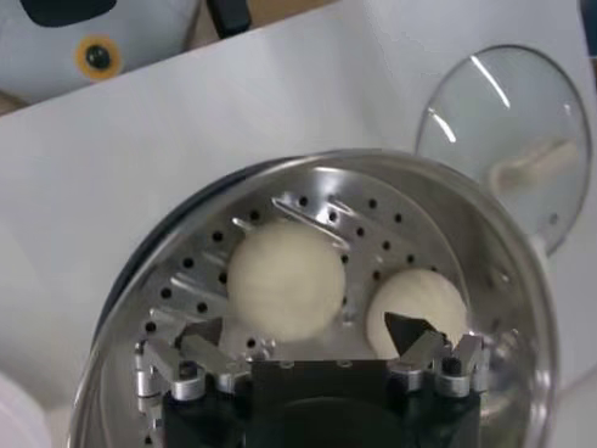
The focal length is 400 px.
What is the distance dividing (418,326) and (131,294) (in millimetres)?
141

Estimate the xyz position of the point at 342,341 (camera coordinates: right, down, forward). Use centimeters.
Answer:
(3.2, 8.7, 29.5)

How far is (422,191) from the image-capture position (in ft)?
0.947

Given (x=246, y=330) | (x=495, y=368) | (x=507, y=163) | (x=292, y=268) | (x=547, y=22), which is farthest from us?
(x=547, y=22)

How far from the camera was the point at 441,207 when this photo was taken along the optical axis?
0.290 m

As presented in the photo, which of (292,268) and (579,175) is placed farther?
(579,175)

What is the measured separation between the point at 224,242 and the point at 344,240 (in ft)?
0.285

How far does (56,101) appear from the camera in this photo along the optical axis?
13.64 inches

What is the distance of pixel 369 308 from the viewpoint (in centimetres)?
29.8

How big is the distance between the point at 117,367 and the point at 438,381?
0.185m

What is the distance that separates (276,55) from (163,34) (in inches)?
23.05

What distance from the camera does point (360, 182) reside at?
287 millimetres

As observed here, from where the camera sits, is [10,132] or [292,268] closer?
[292,268]

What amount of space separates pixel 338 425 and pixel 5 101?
3.569 ft

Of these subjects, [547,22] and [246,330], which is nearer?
[246,330]

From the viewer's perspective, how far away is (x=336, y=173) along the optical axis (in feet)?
0.918

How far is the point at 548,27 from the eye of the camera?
532 mm

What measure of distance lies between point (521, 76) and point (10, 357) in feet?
2.125

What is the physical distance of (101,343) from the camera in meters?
0.167

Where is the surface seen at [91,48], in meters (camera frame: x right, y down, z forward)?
(-0.415, -0.352, 0.793)

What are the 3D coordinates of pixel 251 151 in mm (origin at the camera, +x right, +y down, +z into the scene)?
(-49, -74, 410)

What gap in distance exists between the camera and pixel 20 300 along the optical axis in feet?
1.138

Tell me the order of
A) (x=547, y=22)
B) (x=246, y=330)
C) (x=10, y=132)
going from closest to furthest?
1. (x=246, y=330)
2. (x=10, y=132)
3. (x=547, y=22)
